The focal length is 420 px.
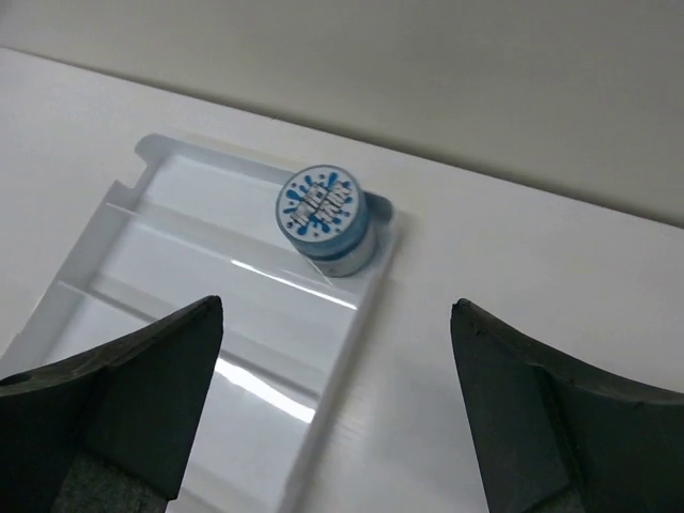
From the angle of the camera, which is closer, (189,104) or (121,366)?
(121,366)

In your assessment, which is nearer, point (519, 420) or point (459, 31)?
point (519, 420)

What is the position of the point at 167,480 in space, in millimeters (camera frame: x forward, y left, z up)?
(107, 48, -59)

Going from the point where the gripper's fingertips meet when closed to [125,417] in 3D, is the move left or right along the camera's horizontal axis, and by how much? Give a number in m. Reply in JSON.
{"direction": "left", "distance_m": 0.042}

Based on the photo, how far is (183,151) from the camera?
0.414m

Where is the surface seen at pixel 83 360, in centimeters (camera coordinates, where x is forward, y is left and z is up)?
(8.8, 5.7, -2.3)

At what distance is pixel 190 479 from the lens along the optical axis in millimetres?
313

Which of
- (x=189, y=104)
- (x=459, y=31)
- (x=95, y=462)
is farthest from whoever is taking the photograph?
(x=189, y=104)

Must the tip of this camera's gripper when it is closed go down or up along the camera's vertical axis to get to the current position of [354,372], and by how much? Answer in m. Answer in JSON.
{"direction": "down", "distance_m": 0.072}

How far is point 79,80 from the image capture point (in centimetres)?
49.6

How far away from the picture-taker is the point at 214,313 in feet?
0.464

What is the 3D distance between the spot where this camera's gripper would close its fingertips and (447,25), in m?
0.185

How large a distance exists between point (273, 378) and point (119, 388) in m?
0.253

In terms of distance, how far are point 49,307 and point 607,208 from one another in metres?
0.477

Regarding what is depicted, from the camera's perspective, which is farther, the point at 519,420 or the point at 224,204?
the point at 224,204

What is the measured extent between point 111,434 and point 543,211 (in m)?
0.331

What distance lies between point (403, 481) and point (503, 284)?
160mm

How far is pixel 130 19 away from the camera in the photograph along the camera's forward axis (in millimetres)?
370

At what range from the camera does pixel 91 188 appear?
1.426 ft

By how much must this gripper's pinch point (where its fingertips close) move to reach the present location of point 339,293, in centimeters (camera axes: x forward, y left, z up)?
(19.2, 0.4, -1.3)

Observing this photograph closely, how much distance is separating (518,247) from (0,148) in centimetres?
57.4

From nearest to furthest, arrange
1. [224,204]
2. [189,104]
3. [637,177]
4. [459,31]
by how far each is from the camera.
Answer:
[459,31] → [637,177] → [224,204] → [189,104]

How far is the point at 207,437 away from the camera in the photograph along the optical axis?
32.2 cm

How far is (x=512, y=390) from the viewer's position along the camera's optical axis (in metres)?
0.092

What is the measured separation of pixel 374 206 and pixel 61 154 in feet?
1.213

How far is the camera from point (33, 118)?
49.0 centimetres

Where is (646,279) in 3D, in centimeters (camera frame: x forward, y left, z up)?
(30.3, -21.5, -1.9)
